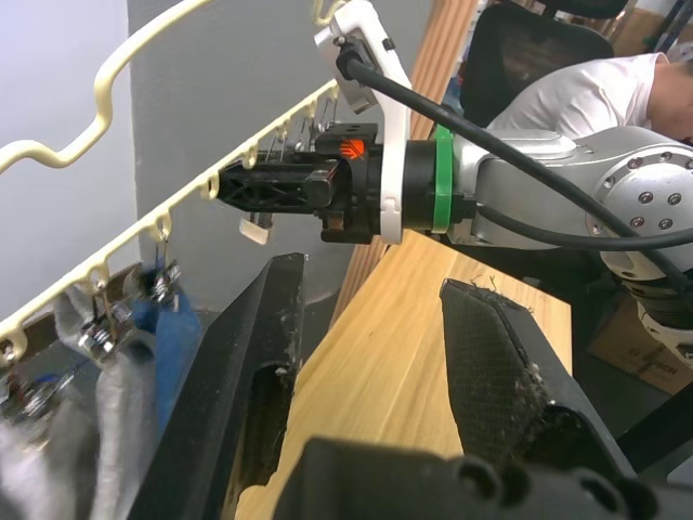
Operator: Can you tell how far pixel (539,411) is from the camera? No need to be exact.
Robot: The depth is 6 cm.
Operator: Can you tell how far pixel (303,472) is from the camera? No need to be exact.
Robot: The depth is 5 cm.
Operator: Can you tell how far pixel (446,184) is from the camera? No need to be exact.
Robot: The depth is 21 cm.
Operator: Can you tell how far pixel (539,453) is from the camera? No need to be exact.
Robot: The depth is 7 cm.
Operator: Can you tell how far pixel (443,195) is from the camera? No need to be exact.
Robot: The depth is 22 cm.
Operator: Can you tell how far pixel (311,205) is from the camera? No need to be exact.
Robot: The depth is 21 cm.
